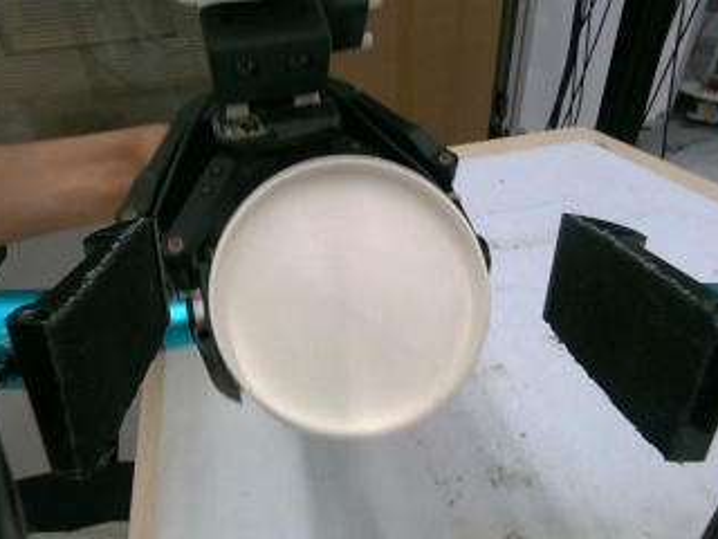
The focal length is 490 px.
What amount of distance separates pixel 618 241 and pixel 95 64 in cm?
237.0

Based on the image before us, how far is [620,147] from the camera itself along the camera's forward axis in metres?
0.627

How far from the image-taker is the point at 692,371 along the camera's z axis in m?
0.072

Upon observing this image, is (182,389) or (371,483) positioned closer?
(371,483)

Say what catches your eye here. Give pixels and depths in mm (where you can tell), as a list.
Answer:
- paper cup [351,295]
- wooden desk [537,142]: 646 mm

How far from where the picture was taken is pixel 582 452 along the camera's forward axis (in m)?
0.261

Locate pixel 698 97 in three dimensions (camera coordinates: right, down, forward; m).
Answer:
(1.681, -0.854, 2.560)

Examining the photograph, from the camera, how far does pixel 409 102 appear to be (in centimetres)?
185.1

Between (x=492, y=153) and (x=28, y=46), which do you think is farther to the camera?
(x=28, y=46)

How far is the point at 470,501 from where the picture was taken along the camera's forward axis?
241mm

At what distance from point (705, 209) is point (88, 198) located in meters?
0.512

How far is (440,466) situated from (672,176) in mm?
461

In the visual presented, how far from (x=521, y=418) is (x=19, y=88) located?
2.371 metres

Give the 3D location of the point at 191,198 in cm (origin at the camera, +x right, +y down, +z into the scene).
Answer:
(-5.7, -2.4, 16.1)

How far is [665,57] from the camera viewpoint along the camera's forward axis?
1.316m

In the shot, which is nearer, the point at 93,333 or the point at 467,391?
the point at 93,333

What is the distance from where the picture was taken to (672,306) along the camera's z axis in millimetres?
76

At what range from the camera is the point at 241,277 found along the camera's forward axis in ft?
0.393
